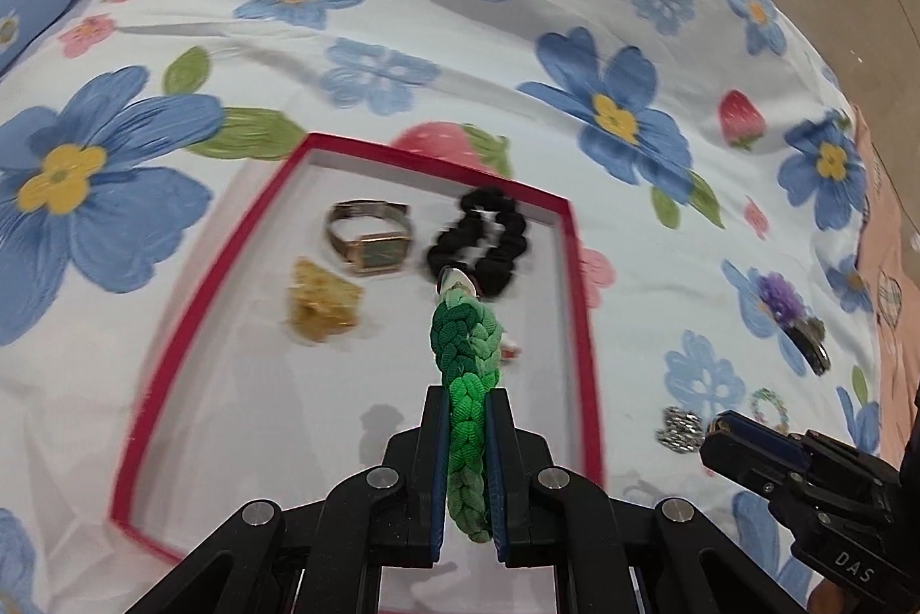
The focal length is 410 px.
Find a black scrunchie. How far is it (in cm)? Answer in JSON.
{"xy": [492, 272], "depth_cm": 25.3}
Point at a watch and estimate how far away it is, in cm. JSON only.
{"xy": [379, 251], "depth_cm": 24.2}
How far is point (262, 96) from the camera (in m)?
0.298
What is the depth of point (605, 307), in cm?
29.5
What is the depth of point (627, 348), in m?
0.279
